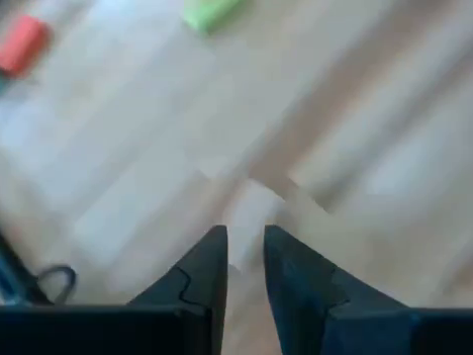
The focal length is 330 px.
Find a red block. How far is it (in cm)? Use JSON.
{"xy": [26, 39], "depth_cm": 32.9}
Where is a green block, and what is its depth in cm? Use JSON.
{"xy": [210, 15], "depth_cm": 30.2}
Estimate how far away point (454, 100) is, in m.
0.268
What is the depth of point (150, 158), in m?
0.301
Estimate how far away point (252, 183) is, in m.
0.282
